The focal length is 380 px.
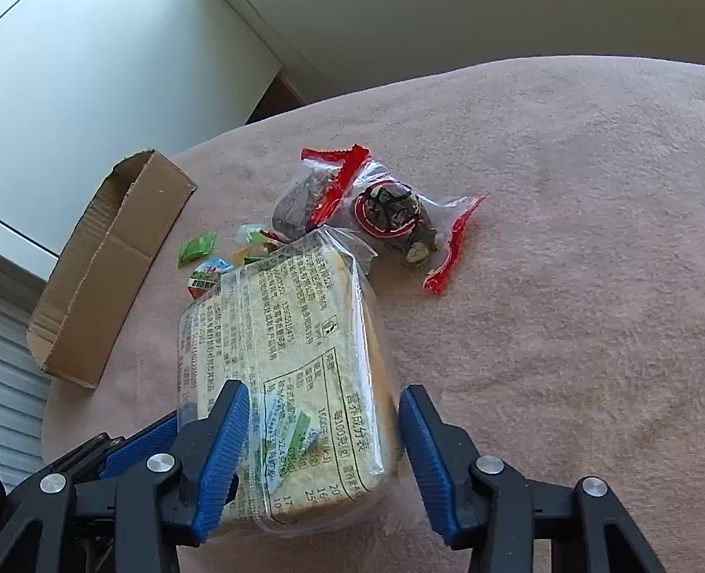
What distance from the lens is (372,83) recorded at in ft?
2.371

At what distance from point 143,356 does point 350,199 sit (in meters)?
0.220

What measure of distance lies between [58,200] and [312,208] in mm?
455

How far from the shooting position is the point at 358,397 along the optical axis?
109 millimetres

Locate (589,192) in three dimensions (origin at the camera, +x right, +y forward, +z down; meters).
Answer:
(0.122, 0.159, -0.048)

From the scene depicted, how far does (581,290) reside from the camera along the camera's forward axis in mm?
143

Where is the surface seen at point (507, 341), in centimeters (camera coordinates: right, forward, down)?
(6.7, 15.2, 2.3)

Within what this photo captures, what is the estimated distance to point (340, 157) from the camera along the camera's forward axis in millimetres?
226

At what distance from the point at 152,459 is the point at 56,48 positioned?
641 mm

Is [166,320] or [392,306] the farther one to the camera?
[166,320]

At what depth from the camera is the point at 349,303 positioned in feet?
0.417

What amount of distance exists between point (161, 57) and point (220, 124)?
0.185m

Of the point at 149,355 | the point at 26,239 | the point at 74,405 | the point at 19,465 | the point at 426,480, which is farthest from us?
the point at 19,465

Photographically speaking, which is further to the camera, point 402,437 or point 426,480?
point 402,437

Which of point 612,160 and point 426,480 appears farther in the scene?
point 612,160

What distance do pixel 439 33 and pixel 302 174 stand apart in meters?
0.557

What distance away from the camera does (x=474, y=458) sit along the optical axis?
79mm

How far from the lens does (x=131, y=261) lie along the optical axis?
0.324 meters

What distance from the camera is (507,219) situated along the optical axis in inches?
7.04

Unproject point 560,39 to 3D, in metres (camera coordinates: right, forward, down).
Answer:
(0.377, 0.478, -0.432)

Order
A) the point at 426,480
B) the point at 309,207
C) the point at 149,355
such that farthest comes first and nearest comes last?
the point at 149,355, the point at 309,207, the point at 426,480

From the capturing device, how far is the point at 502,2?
460mm

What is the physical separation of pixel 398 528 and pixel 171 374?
0.198 meters
